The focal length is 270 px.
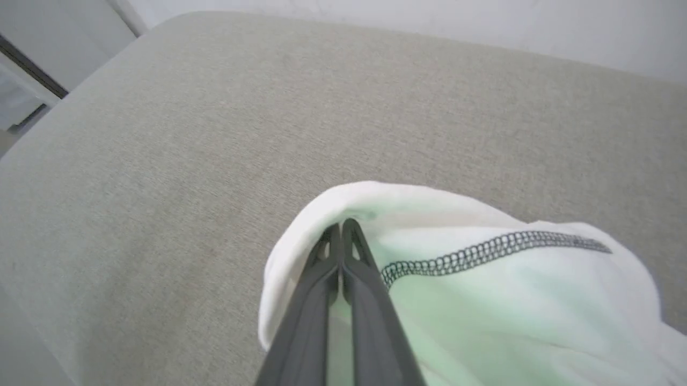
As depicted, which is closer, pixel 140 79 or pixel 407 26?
pixel 140 79

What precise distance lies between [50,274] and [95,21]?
3.394ft

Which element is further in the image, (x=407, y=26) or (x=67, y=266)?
(x=407, y=26)

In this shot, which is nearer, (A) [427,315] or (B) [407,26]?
(A) [427,315]

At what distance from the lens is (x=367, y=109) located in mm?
229

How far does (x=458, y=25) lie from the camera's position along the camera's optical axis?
416 millimetres

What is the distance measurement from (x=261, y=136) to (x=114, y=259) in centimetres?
14.9

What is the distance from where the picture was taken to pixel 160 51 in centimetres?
34.7

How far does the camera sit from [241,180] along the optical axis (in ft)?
0.679

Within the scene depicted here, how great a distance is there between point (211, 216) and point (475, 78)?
253mm

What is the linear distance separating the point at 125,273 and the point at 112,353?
0.054m

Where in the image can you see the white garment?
[483,300]

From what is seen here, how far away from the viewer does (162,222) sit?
0.664ft

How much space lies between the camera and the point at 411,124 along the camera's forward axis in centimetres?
21.5

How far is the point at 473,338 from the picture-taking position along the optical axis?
0.460 ft

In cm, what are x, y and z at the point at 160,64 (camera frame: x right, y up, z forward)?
(-22.9, 16.2, 32.5)

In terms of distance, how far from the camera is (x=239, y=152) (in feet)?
0.729

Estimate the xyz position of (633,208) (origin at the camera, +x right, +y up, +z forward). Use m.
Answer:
(0.186, -0.011, 0.160)
